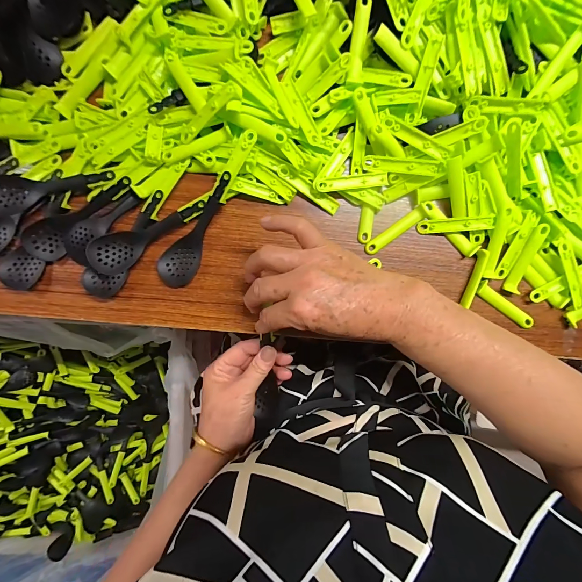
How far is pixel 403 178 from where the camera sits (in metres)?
0.332

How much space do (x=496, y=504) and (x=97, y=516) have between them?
0.893 meters

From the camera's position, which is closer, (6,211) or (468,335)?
(468,335)

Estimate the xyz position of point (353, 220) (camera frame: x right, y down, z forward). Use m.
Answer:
(0.071, -0.078, 0.348)

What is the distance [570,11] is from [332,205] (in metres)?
0.272

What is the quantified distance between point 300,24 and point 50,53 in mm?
259

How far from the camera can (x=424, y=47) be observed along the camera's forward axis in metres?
0.301

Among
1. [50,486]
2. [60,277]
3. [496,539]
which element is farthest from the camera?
[50,486]

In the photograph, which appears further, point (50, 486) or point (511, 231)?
point (50, 486)

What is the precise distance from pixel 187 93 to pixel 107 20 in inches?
4.58

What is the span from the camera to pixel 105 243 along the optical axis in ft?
1.111

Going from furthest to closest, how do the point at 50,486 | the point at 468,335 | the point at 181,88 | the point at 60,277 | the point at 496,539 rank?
the point at 50,486
the point at 60,277
the point at 181,88
the point at 468,335
the point at 496,539

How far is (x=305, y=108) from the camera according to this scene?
31.8cm

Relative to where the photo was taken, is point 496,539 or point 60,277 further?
point 60,277

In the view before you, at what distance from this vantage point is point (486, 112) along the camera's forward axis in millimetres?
304

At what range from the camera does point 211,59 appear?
323mm

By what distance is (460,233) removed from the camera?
1.121 feet

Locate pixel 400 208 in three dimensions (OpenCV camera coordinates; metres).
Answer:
(0.121, -0.090, 0.345)

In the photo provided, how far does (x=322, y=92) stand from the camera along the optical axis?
319 millimetres

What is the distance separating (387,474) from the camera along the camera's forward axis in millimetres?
195

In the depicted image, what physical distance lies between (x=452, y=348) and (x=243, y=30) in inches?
14.55

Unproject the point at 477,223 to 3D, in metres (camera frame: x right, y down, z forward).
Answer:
(0.198, -0.071, 0.328)

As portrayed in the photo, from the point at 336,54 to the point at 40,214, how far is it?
0.351 metres
